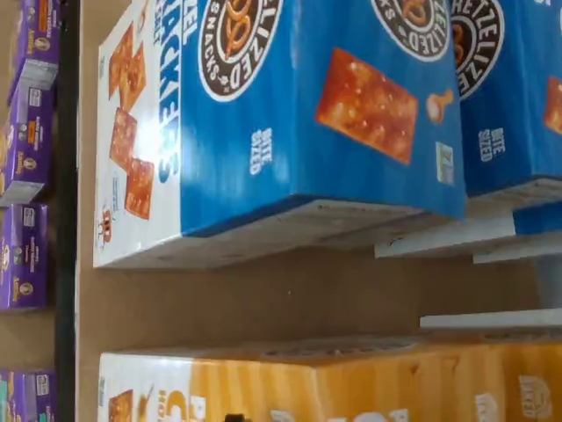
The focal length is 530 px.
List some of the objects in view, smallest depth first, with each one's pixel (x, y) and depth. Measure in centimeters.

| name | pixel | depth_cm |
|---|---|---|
| orange cracker box | [356, 380] | 13.5 |
| blue pretzel cracker box | [240, 129] | 17.3 |
| orange cracker box | [532, 373] | 21.1 |
| blue pretzel cracker box | [508, 59] | 22.5 |
| blue pretzel cracker box | [538, 229] | 32.2 |
| blue pretzel cracker box | [509, 229] | 33.6 |
| purple snack box | [31, 396] | 68.4 |
| purple snack box | [23, 273] | 70.3 |
| purple snack box | [28, 135] | 73.9 |
| purple snack box | [35, 40] | 76.6 |
| purple snack box | [4, 375] | 79.5 |

